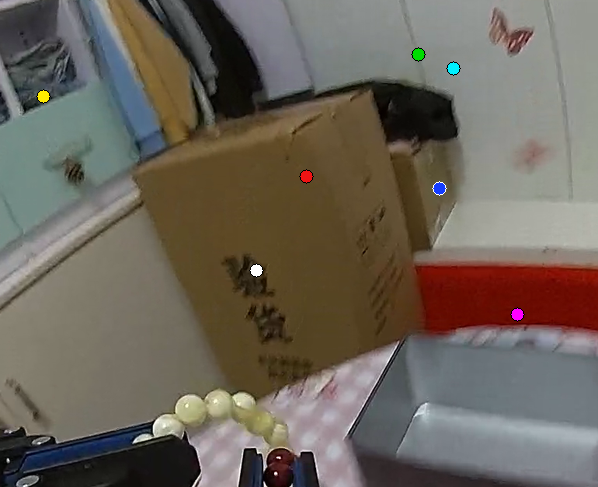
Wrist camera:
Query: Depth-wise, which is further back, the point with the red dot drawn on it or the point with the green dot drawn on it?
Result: The point with the green dot drawn on it.
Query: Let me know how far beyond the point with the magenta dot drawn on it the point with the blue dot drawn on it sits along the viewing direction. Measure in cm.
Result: Approx. 17.3 cm.
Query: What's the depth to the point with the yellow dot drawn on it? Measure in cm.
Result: Approx. 98.6 cm.
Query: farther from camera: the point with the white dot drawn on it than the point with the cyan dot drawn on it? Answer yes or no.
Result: No.
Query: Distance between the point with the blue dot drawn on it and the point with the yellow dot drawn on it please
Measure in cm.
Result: Approx. 102.6 cm.
